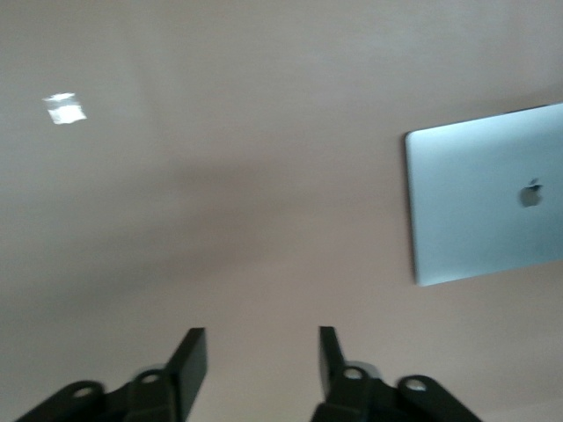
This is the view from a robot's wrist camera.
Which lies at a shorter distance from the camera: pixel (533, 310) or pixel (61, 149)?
pixel (61, 149)
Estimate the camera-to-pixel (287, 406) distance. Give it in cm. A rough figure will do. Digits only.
52
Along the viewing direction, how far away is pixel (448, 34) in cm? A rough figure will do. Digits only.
38
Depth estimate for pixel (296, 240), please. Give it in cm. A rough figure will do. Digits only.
44
